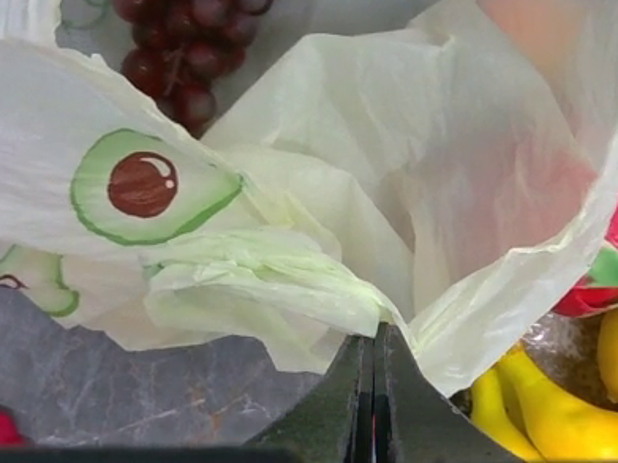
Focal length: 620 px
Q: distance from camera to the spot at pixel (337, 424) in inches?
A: Approx. 3.4 inches
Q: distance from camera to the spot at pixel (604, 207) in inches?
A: Approx. 7.1 inches
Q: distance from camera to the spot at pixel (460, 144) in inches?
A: Approx. 9.7 inches
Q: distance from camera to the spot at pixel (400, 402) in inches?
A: Approx. 3.8 inches
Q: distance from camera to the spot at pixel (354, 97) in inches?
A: Approx. 10.3 inches
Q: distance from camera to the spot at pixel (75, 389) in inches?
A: Approx. 13.2 inches
